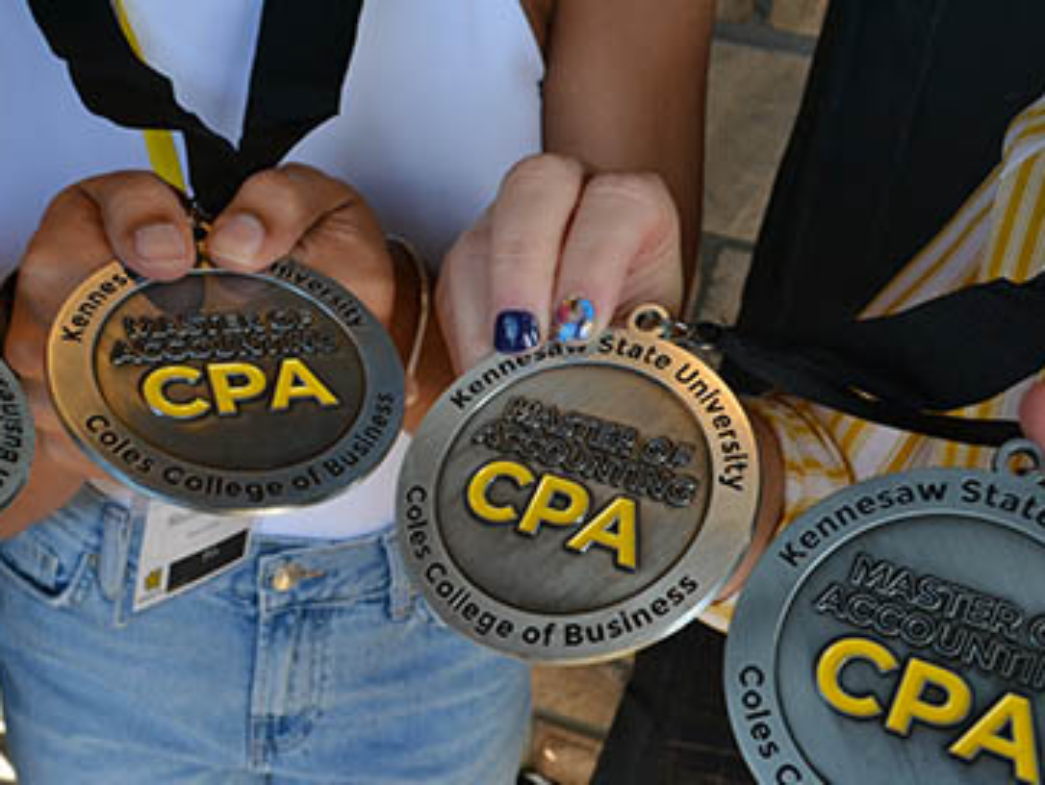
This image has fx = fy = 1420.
Comparing the silver medal at column 578, row 494 with the spot at pixel column 982, row 1, the object at greater depth is the spot at pixel column 982, row 1.
From the look of it, the circular medal at column 226, row 385 is 11.0 inches from the camera.
The estimated depth of the spot at pixel column 541, row 425 from the camera is 10.6 inches.
Along the camera's viewing axis, the spot at pixel column 359, row 411 is 11.0 inches out.
Seen from the camera, the spot at pixel column 700, row 489 lies at a depth of 10.3 inches.
